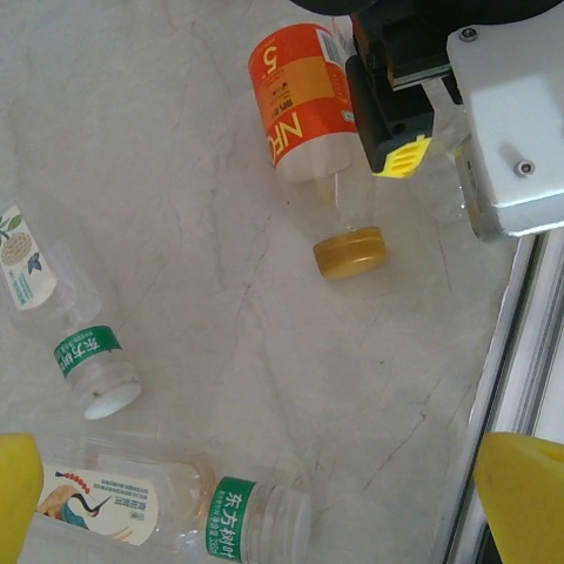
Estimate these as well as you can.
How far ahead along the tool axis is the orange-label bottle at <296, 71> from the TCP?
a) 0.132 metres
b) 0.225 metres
b)
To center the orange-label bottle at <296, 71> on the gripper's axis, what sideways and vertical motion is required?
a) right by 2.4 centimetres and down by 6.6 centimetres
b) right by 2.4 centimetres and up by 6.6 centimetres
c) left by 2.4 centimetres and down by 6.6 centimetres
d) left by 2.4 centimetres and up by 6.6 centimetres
b)
